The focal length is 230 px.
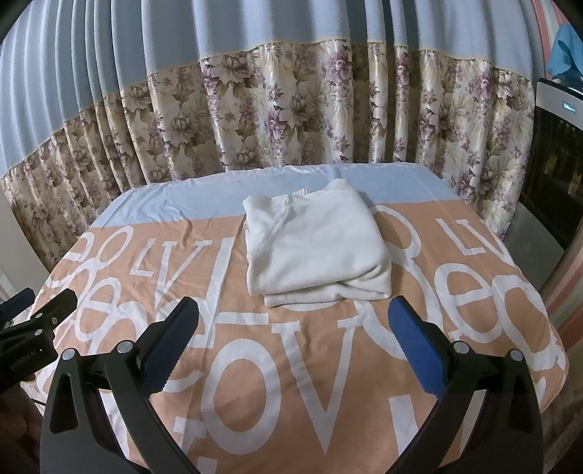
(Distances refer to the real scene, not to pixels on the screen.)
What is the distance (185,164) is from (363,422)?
3.033 ft

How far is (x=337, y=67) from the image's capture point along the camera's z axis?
0.561m

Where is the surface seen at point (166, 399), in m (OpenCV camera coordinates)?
(-0.139, 0.183, 0.184)

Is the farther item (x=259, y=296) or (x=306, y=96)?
(x=306, y=96)

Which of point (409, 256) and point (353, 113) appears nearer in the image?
point (409, 256)

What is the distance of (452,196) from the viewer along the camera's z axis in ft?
1.499

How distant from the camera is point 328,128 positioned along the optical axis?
0.734 metres

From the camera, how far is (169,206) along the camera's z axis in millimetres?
540

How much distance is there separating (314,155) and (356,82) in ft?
1.055

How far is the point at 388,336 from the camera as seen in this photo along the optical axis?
235mm

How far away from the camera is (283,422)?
17.1 cm

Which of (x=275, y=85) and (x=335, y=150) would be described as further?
(x=335, y=150)

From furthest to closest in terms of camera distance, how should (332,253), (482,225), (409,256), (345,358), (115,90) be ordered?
1. (115,90)
2. (482,225)
3. (409,256)
4. (332,253)
5. (345,358)

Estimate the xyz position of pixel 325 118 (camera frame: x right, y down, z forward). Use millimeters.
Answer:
(117, -408, 728)

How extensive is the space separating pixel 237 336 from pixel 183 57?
2.937 ft

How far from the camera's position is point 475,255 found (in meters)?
0.308

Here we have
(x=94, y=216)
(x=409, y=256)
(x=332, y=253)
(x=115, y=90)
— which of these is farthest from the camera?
(x=94, y=216)

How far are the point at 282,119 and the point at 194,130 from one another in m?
0.370

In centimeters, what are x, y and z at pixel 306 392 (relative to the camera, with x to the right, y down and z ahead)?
(1.5, 15.6, 19.6)

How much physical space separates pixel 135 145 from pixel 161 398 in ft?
3.015

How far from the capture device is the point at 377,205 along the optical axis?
1.481ft

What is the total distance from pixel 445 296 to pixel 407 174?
402 millimetres

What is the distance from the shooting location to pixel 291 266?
11.01 inches
